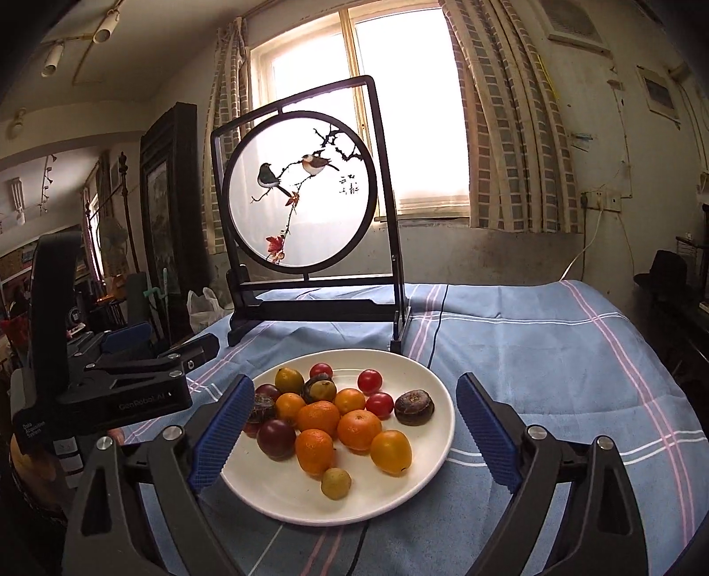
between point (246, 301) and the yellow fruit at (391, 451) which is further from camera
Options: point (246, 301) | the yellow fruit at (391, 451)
point (246, 301)
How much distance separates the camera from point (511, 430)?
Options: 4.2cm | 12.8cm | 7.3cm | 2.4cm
7.3cm
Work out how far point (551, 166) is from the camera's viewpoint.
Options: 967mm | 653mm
653mm
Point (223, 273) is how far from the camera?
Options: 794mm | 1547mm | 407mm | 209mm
1547mm
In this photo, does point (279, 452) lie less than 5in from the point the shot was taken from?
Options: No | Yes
No
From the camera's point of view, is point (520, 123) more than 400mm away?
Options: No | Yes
Yes
